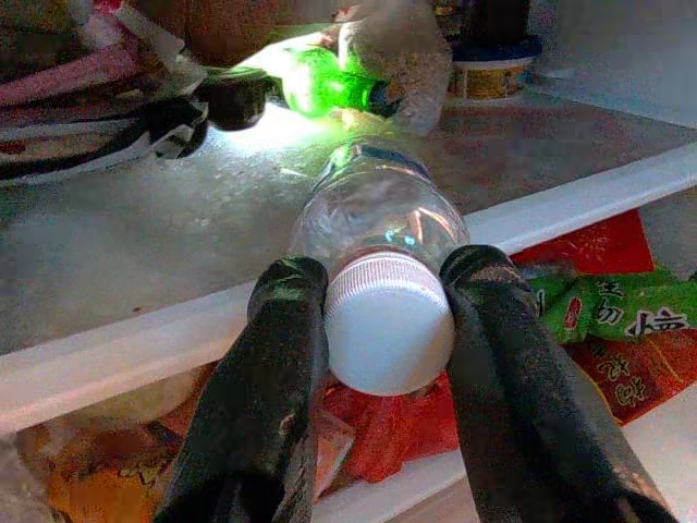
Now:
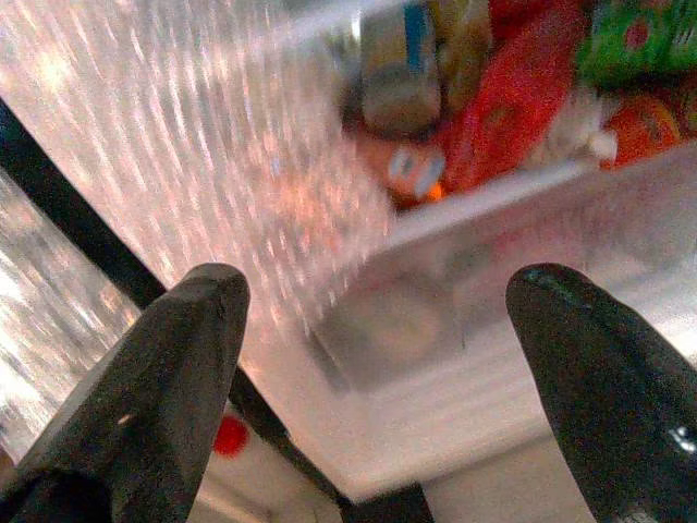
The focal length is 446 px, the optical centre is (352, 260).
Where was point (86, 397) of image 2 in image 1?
on the gripper
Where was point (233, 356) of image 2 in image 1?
on the gripper
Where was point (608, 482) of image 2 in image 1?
on the gripper
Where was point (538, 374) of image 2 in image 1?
on the gripper
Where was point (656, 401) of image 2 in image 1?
on the gripper
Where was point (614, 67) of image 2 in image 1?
hidden
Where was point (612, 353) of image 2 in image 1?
on the gripper
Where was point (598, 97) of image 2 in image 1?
hidden
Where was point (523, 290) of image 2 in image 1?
on the gripper
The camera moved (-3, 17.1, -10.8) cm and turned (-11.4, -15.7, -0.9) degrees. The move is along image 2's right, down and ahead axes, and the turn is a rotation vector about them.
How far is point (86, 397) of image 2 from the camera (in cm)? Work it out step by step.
Same point in image 1: it moves with the camera, so can't triangulate
Depth by eye ≈ 5.9 cm
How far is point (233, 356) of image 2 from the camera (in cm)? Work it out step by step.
Same point in image 1: it moves with the camera, so can't triangulate
Depth by eye ≈ 9.4 cm
